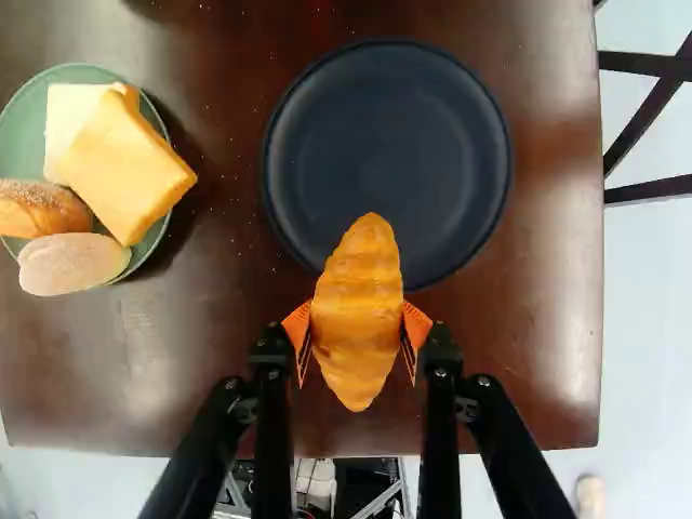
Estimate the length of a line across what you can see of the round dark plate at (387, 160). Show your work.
Real size ≈ 25.3 cm
Endpoints: (267, 136), (508, 186)
Size in the image = √((508 - 267)² + (186 - 136)²) = 246 px
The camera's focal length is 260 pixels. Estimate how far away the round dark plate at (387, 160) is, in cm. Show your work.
Depth = focal length · real size / size in the image = 260 · 25.3 / 246 = 26.7 cm
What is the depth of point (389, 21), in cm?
26.7
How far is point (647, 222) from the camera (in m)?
0.941
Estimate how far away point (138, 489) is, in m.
1.181
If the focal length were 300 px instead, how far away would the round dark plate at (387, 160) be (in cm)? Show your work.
Depth = focal length · real size / size in the image = 300 · 25.3 / 246 = 30.9 cm
